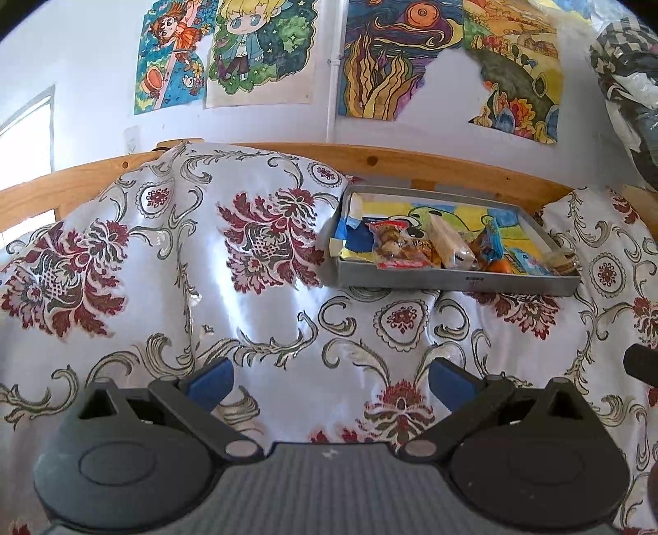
Query: How far away does the spot at pixel [537, 194] sit from the point where this was shot?
Result: 52.6 cm
Query: Depth comparison between the spot at pixel [404, 122] and the spot at pixel [386, 445]: which is farther?
Result: the spot at pixel [404, 122]
Query: What depth does the camera see the spot at pixel [276, 523] at?
Result: 3.9 cm
Query: how far away is the spot at pixel [415, 239] from the camera in this shot
Result: 42.8 cm
Query: Order the spot at pixel [323, 238] and the spot at pixel [314, 366] by distance to the camera: which is closest?
Result: the spot at pixel [314, 366]
